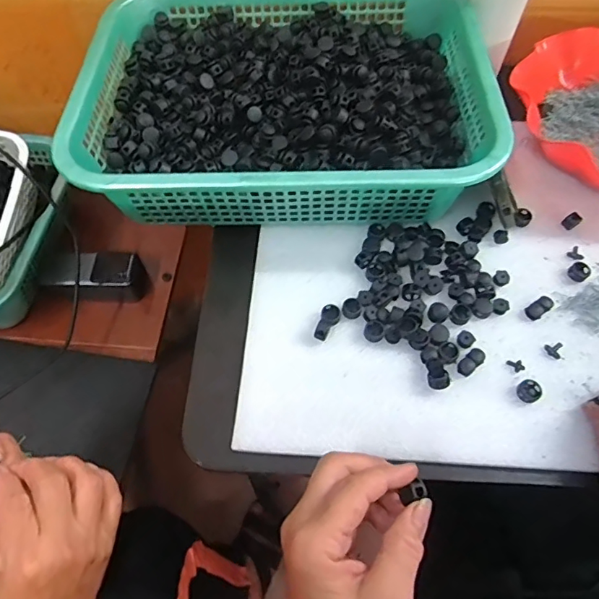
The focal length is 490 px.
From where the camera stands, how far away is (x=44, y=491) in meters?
0.341

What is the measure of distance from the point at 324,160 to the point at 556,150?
231 millimetres

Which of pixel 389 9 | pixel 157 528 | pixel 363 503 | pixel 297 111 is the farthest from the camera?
pixel 157 528

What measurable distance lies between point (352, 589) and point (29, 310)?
1.925 feet

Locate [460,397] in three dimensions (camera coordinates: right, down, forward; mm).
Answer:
(132, 79, 407)

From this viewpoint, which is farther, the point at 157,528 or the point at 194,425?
the point at 157,528

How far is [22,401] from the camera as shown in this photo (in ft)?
2.081

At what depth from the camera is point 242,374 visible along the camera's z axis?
41.2cm

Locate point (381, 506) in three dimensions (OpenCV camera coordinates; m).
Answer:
(0.052, 0.129, 0.316)

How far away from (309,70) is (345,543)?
42.2 cm

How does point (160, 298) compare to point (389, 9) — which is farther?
point (160, 298)

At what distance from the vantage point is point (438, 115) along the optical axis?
473 millimetres

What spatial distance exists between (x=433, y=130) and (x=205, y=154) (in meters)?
0.225

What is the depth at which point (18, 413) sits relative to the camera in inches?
24.74

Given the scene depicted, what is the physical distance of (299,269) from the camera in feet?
1.532

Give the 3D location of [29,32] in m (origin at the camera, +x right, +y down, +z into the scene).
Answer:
(-0.339, -0.336, 0.598)

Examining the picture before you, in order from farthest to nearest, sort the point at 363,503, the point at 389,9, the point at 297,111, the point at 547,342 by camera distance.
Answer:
1. the point at 389,9
2. the point at 297,111
3. the point at 547,342
4. the point at 363,503

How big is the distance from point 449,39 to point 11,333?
66.2cm

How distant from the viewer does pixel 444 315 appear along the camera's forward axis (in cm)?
43.1

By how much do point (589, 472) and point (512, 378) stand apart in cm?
8.4

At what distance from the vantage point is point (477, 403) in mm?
405

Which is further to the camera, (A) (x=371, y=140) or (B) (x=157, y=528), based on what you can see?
(B) (x=157, y=528)

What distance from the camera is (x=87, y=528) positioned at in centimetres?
35.1
